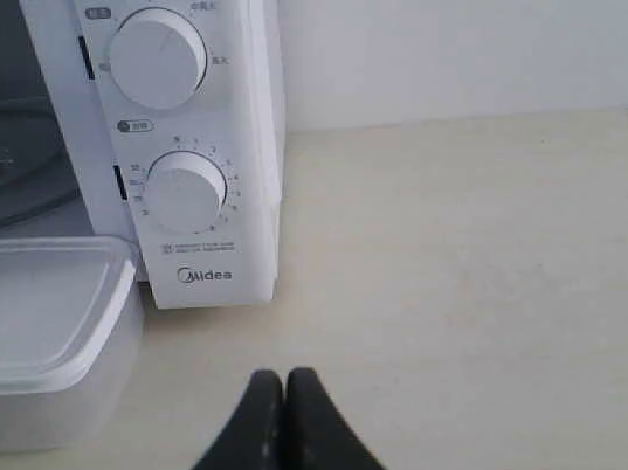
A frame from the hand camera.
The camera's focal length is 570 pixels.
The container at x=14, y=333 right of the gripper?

No.

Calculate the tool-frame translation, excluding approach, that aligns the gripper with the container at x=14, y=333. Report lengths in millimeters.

The alignment correction needed for the container at x=14, y=333 in the gripper's frame is 144 millimeters to the left and 77 millimeters down.

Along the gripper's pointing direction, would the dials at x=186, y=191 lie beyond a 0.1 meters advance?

Yes.

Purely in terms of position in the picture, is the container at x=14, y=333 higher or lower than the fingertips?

In the picture, the container at x=14, y=333 appears higher than the fingertips.

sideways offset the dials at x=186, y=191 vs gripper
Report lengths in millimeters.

54 millimeters to the left to line up with the dials at x=186, y=191.

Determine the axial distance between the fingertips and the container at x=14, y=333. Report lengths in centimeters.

I'd say 17.8 centimeters.

